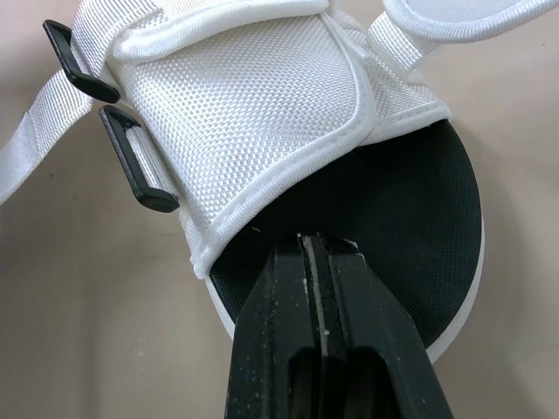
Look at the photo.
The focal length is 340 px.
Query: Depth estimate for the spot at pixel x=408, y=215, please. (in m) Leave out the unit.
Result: 0.104
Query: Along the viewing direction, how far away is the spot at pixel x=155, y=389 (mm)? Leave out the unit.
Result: 105
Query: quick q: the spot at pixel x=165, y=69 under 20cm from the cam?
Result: yep
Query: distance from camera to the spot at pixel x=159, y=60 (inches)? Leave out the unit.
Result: 3.8
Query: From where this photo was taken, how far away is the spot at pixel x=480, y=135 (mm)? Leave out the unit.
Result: 143
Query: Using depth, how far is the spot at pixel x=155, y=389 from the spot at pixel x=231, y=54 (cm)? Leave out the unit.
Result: 10.3
